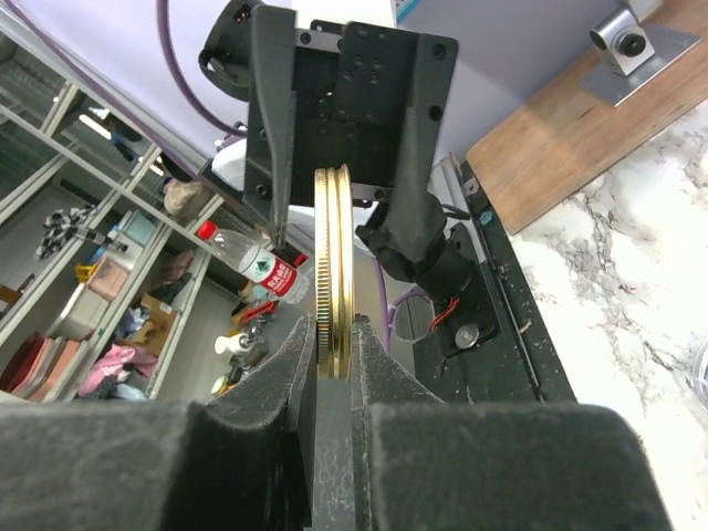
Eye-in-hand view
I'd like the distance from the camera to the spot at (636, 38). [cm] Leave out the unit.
46.1
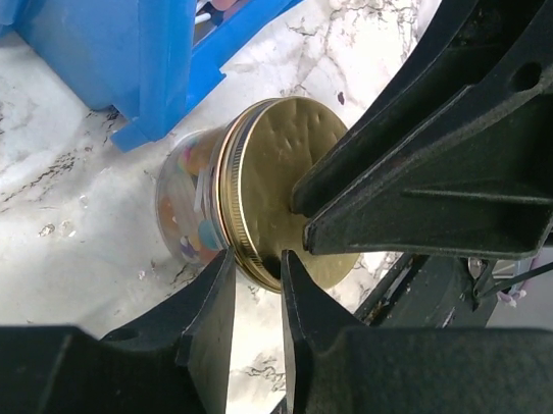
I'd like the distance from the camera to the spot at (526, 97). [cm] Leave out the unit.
10.7
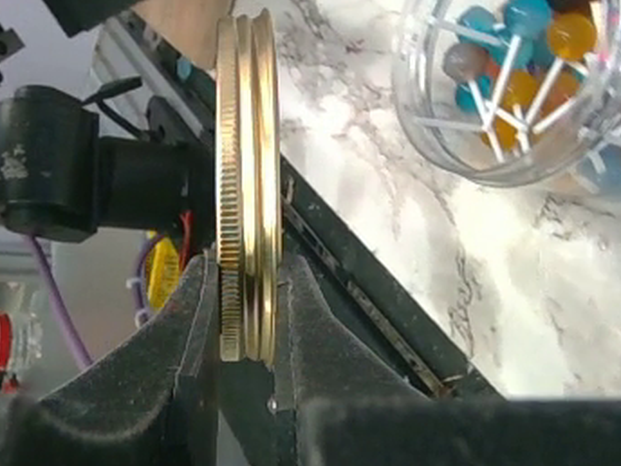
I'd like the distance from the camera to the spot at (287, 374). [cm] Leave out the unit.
8.8
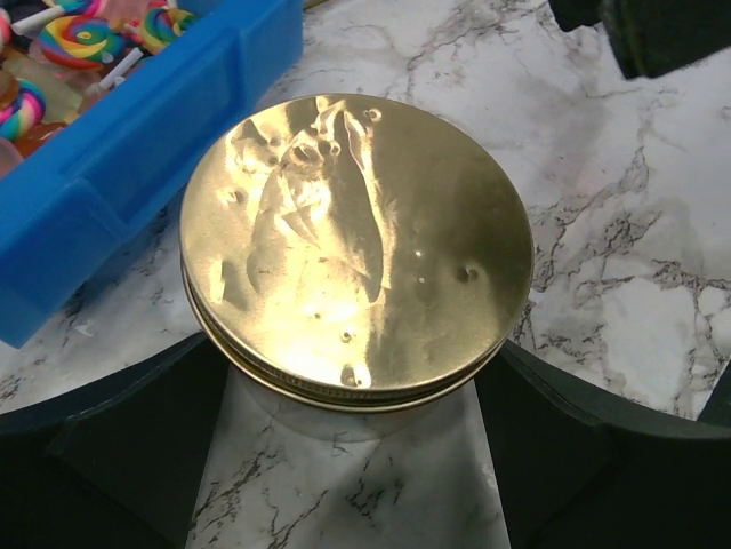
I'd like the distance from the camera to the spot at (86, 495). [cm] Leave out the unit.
7.4
